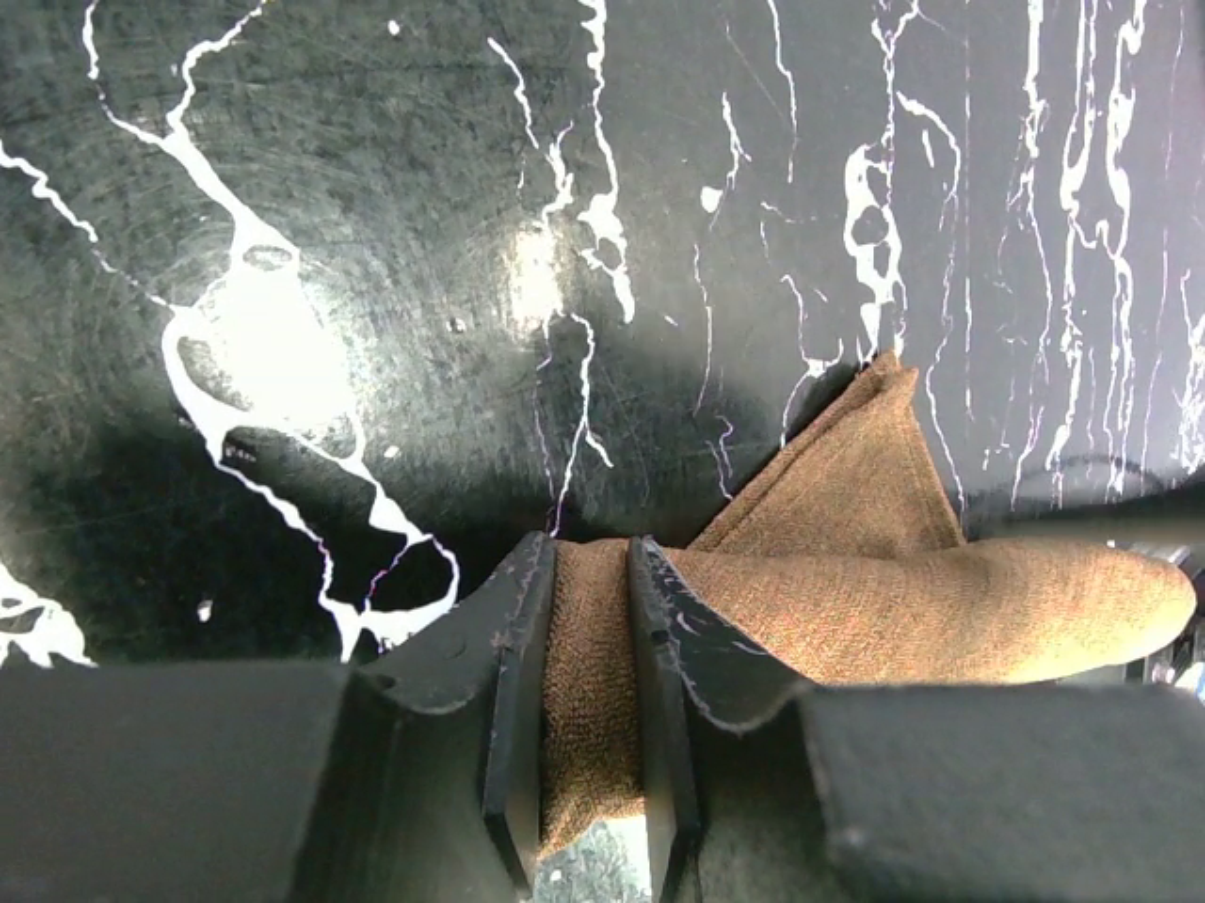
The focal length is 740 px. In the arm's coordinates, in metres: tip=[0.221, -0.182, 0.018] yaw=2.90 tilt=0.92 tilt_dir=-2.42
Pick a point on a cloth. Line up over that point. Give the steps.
Cloth: at (838, 559)
Spot straight below the gripper: (595, 553)
Gap right in the image: about 0.063 m
Gap up in the image: about -0.009 m
Image right, in the arm's axes = (cos(yaw), sin(yaw)) = (cos(2.90), sin(2.90)) = (-0.971, 0.239)
Image up, in the arm's axes = (-sin(yaw), cos(yaw)) = (-0.239, -0.971)
Move = gap right * image right + gap up * image up = 0.063 * (-0.971, 0.239) + (-0.009) * (-0.239, -0.971) = (-0.059, 0.024) m
New position = tip + move = (0.221, -0.182) + (-0.059, 0.024) = (0.162, -0.158) m
Distance to move = sqrt((-0.059)^2 + 0.024^2) = 0.064 m
Lined up before the move (within 0.02 m)? 0.064 >= 0.02, so no
